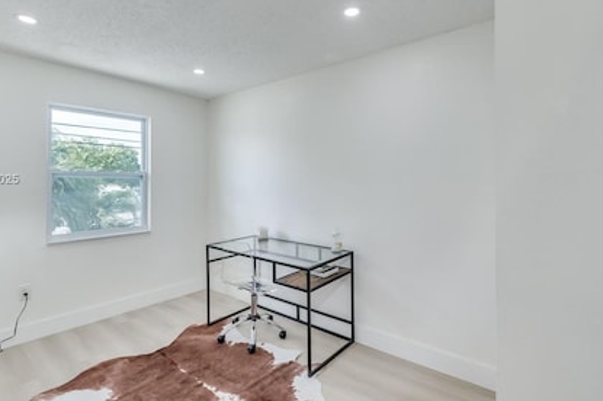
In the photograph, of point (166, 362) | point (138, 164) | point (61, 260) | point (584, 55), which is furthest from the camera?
point (138, 164)

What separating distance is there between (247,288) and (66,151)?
7.21ft

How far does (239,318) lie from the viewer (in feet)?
10.5

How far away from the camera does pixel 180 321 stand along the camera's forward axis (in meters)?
3.37

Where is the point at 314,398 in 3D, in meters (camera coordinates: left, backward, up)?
(-0.08, -2.22, -1.27)

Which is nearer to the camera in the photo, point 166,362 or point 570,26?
point 570,26

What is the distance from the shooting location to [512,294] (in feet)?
3.86

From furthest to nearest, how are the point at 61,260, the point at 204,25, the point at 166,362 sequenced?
the point at 61,260, the point at 166,362, the point at 204,25

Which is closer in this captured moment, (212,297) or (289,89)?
(289,89)

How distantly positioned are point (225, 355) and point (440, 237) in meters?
1.94

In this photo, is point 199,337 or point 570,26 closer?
point 570,26

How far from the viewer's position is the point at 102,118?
3.37 m

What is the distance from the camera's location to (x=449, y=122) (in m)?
2.40

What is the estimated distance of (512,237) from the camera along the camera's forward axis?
3.83 feet

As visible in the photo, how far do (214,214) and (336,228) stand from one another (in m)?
1.85

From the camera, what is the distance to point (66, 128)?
10.2 ft

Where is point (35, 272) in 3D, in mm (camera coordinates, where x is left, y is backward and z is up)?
(2376, -2960, -626)

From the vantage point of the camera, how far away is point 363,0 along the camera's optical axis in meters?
1.91

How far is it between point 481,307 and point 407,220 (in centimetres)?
77

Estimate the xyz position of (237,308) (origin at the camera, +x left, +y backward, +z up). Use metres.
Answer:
(0.71, -3.72, -1.18)

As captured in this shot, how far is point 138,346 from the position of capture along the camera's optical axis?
2.88 m

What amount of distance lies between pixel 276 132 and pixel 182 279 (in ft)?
7.08

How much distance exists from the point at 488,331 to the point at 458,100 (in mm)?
1624
